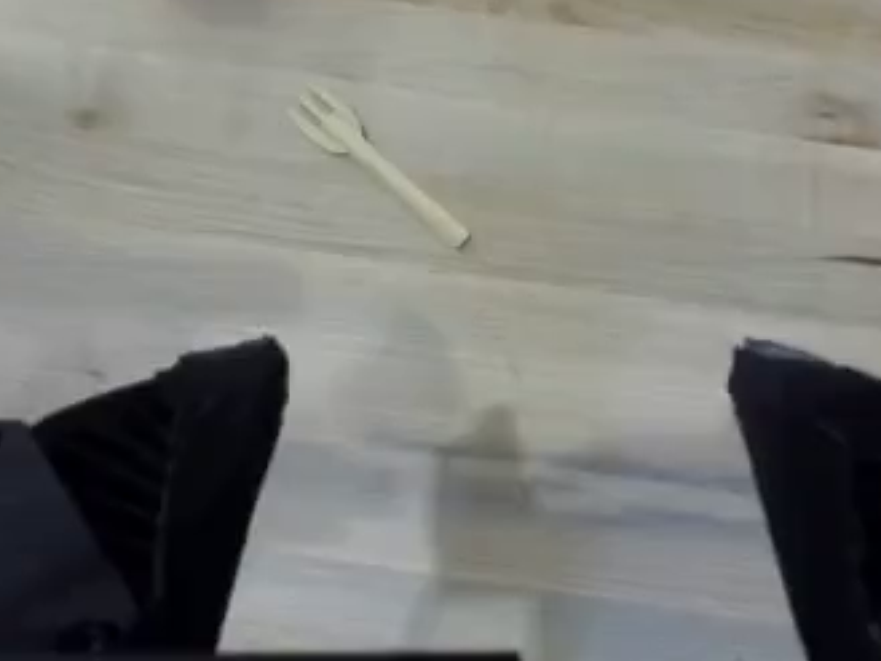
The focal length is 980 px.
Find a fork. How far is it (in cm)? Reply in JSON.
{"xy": [322, 116], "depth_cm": 49.7}
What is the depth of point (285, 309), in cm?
48.3
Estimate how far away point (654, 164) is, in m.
0.50
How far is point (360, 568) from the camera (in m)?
0.47
